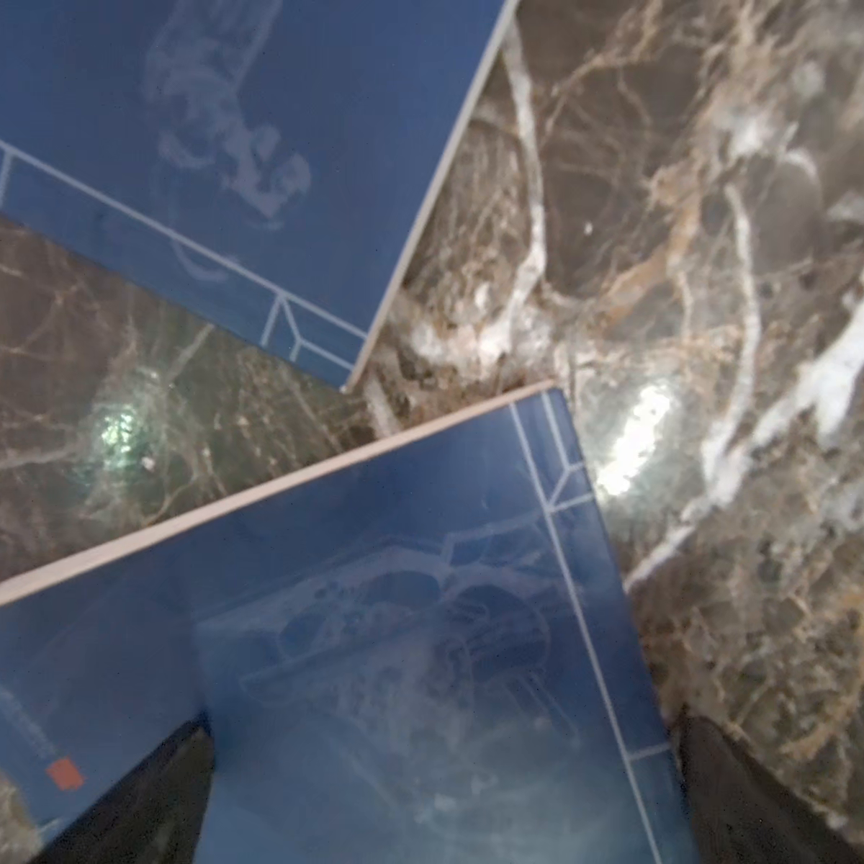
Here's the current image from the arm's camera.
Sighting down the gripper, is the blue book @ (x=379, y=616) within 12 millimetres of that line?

no

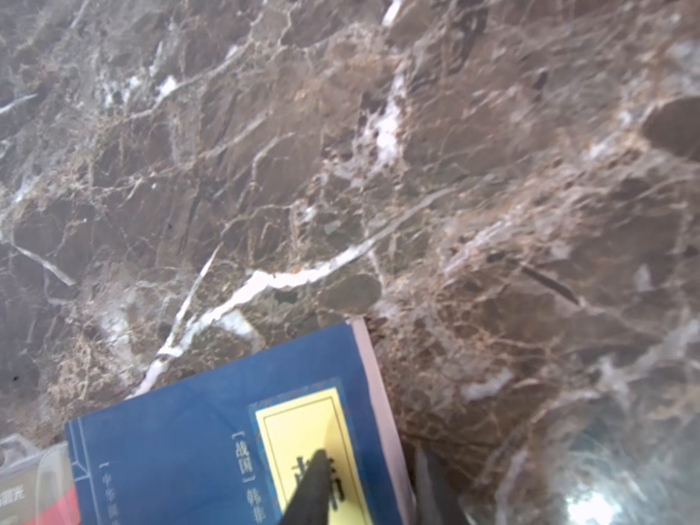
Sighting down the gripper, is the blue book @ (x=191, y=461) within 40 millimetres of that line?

no

